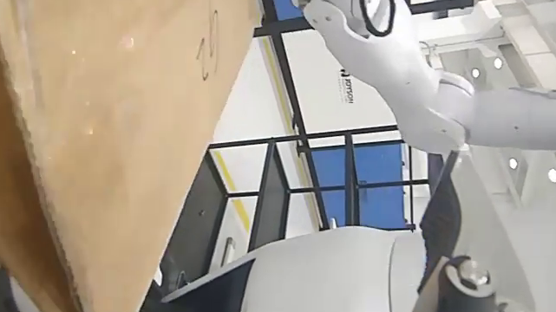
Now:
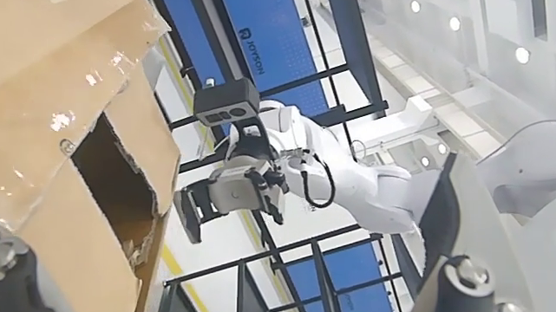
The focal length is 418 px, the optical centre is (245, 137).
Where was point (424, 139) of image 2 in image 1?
[482, 50]
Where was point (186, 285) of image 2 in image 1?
[215, 152]
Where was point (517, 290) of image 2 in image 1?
on the gripper
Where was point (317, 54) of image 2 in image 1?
out of view
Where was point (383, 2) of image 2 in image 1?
out of view
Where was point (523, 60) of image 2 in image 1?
out of view
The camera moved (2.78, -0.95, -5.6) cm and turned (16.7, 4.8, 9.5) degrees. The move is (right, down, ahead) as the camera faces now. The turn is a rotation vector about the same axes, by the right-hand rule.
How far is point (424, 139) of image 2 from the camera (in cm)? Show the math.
Same point in image 1: (482, 50)
Lens distortion: small
Corrected for the turn = (482, 50) rotated by (-16.7, -4.8, -9.5) degrees = (425, 141)
Shift in y = 141 - 139 = 2 px, too small to triangulate
Depth ≈ 630.9 cm
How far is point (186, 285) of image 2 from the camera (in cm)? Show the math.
Same point in image 1: (215, 152)
Lens distortion: small
Corrected for the turn = (215, 152) rotated by (-16.7, -4.8, -9.5) degrees = (190, 287)
Shift in x = 190 - 186 = 4 px, too small to triangulate
Depth ≈ 200.4 cm
